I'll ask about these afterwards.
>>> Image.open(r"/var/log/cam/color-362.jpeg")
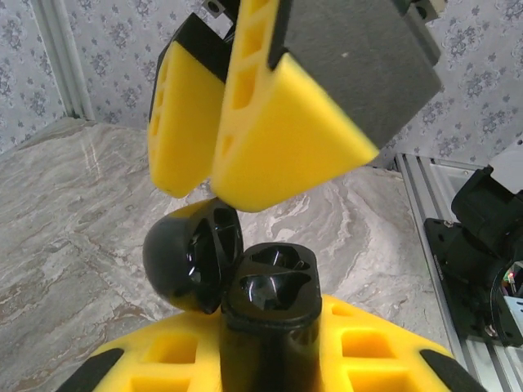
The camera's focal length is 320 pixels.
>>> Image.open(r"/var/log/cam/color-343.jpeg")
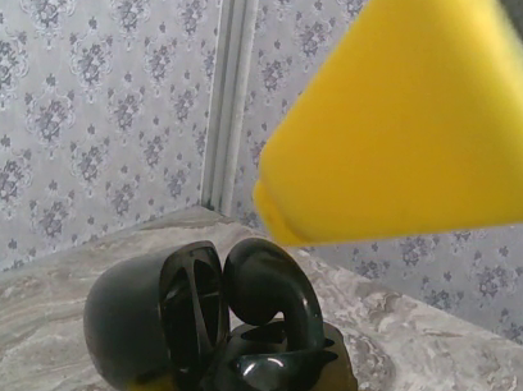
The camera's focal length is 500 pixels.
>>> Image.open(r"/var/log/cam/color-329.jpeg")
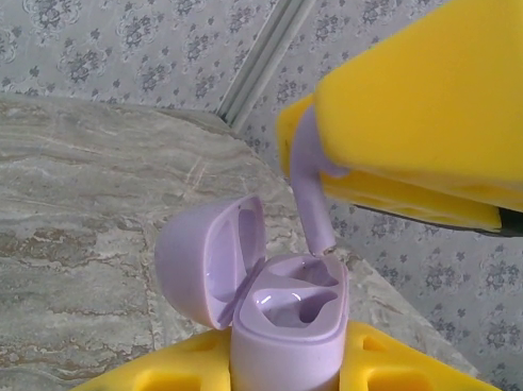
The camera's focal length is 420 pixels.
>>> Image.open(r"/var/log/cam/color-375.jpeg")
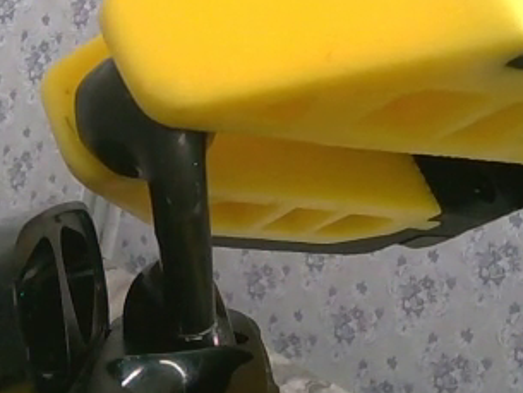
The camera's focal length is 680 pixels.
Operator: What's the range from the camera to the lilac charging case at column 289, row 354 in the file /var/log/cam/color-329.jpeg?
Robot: 66 millimetres.
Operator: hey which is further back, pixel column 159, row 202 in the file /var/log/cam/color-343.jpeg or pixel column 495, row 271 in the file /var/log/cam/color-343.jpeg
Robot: Pixel column 159, row 202 in the file /var/log/cam/color-343.jpeg, it's more distant.
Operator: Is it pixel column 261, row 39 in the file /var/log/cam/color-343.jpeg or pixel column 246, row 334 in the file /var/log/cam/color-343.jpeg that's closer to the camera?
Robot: Pixel column 246, row 334 in the file /var/log/cam/color-343.jpeg is in front.
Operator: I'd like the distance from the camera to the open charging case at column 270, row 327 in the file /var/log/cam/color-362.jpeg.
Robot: Approximately 56 millimetres.
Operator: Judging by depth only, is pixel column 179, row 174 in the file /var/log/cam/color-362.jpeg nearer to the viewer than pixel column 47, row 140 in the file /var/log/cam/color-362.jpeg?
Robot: yes
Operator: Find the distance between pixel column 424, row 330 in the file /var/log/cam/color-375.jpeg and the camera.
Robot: About 742 millimetres from the camera.
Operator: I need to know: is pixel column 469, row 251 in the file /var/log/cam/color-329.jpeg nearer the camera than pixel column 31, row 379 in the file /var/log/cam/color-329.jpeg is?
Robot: no
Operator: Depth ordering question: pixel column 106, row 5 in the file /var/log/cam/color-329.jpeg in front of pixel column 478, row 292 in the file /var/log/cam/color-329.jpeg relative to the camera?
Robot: yes
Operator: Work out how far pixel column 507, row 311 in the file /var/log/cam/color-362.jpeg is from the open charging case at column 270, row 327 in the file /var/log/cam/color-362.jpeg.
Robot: Approximately 451 millimetres.
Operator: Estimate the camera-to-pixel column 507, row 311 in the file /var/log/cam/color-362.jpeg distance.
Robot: It's about 382 millimetres away.
